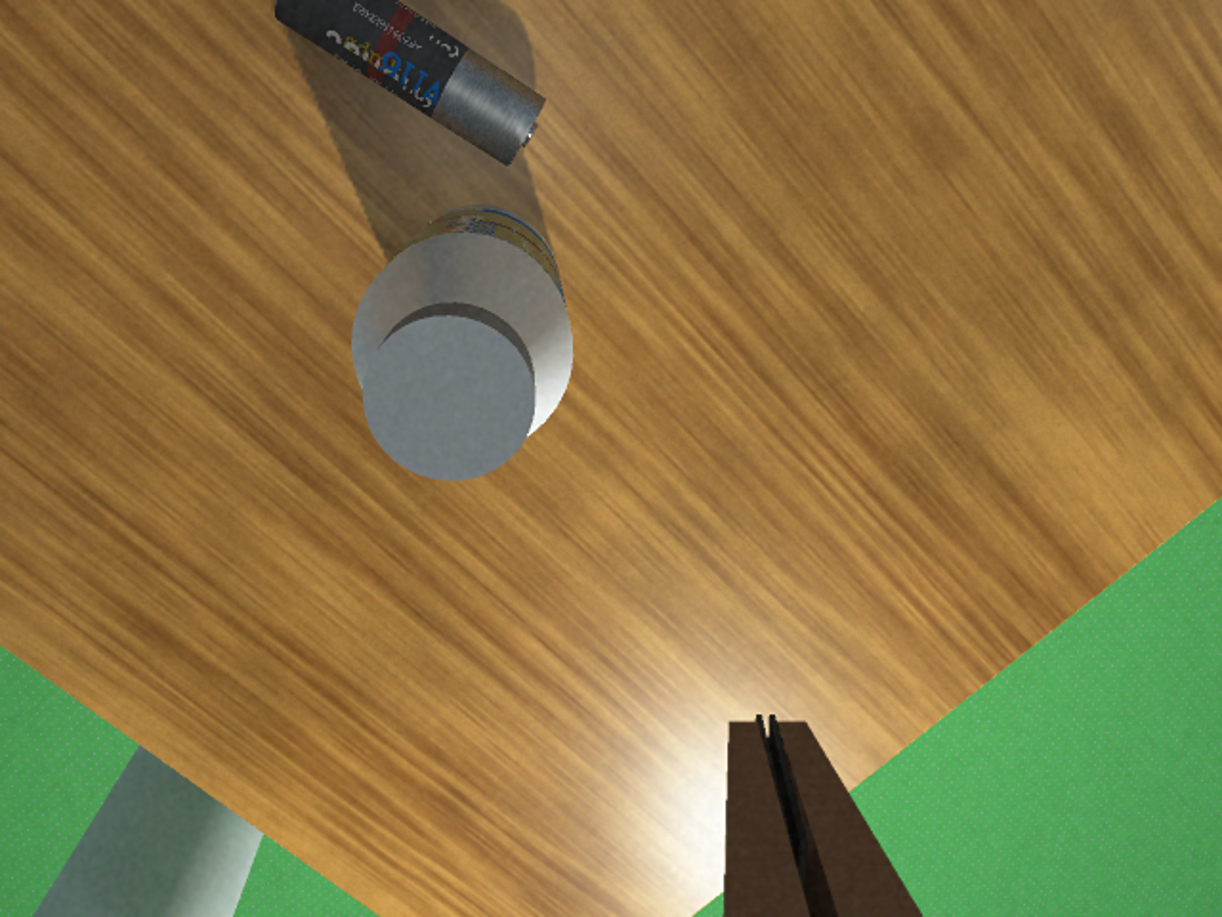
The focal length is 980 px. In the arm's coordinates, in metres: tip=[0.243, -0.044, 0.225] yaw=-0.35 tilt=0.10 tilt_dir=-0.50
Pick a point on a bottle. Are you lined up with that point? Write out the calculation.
Bottle: pixel (461, 352)
Where the gripper would land: (626, 388)
Gap right in the image ≈ -0.040 m
Gap up in the image ≈ 0.043 m
Image right, in the arm's axes = (cos(yaw), sin(yaw)) = (cos(-0.35), sin(-0.35)) = (0.939, -0.343)
Image up, in the arm's axes = (-sin(yaw), cos(yaw)) = (0.343, 0.939)
Move = gap right × image right + gap up × image up = -0.040 × (0.939, -0.343) + 0.043 × (0.343, 0.939) = (-0.023, 0.054) m
Target = tip + move = (0.243, -0.044) + (-0.023, 0.054) = (0.220, 0.010) m
Distance to move = √((-0.023)² + 0.054²) = 0.059 m
Lined up (within 0.02 m)? 0.059 ≥ 0.02, so no
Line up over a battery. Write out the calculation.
Battery: pixel (422, 69)
Where the gripper would land: (626, 388)
Gap right in the image ≈ -0.054 m
Gap up in the image ≈ 0.093 m
Image right, in the arm's axes = (cos(yaw), sin(yaw)) = (cos(-0.35), sin(-0.35)) = (0.939, -0.343)
Image up, in the arm's axes = (-sin(yaw), cos(yaw)) = (0.343, 0.939)
Move = gap right × image right + gap up × image up = -0.054 × (0.939, -0.343) + 0.093 × (0.343, 0.939) = (-0.019, 0.106) m
Target = tip + move = (0.243, -0.044) + (-0.019, 0.106) = (0.224, 0.062) m
Distance to move = √((-0.019)² + 0.106²) = 0.108 m
Lined up before the move (within 0.02 m)? 0.108 ≥ 0.02, so no
